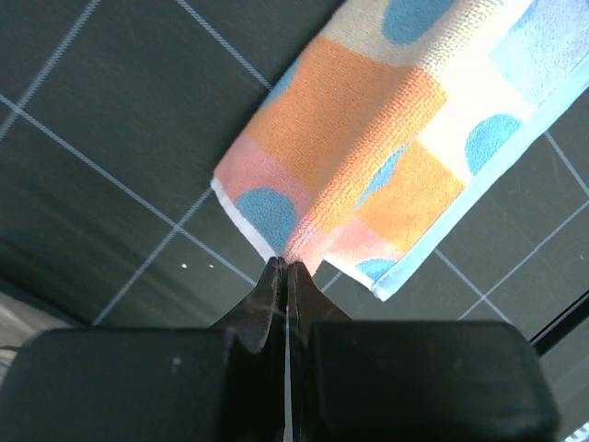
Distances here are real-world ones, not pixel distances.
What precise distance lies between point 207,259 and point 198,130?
0.085 metres

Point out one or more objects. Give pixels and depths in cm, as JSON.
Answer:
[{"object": "towel", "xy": [378, 129], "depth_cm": 13.4}]

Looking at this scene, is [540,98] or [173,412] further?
[540,98]

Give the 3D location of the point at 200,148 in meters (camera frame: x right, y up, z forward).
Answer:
(-0.058, 0.045, 0.219)

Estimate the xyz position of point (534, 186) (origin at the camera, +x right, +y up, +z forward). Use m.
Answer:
(0.173, 0.027, 0.259)

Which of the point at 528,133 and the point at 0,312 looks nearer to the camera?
the point at 0,312

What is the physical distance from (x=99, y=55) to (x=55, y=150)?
6.1cm

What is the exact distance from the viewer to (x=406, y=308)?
0.282m

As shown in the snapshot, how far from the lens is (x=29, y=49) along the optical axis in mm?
190

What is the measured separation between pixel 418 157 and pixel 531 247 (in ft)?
0.427

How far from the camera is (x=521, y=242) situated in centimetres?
27.5

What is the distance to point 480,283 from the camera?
28.3cm

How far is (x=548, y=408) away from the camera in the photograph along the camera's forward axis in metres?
0.030

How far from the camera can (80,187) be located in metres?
0.218

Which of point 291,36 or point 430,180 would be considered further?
point 430,180

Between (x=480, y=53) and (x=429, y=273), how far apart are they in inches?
7.02

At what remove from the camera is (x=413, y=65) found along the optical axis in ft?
0.443

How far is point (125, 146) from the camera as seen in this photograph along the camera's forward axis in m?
0.213
